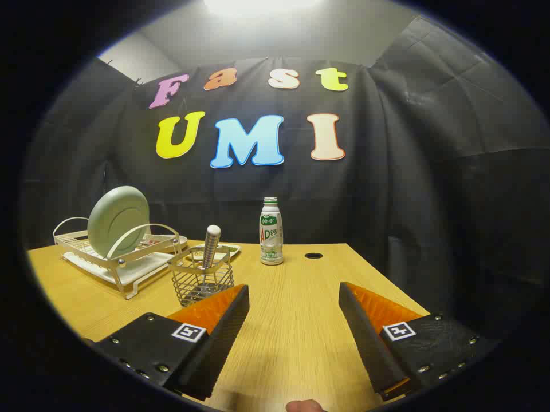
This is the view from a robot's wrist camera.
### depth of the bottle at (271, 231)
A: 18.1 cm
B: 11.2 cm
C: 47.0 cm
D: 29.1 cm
C

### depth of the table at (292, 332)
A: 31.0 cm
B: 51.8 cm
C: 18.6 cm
C

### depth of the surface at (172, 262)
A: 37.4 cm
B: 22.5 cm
B

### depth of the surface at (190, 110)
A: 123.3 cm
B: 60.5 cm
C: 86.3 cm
C

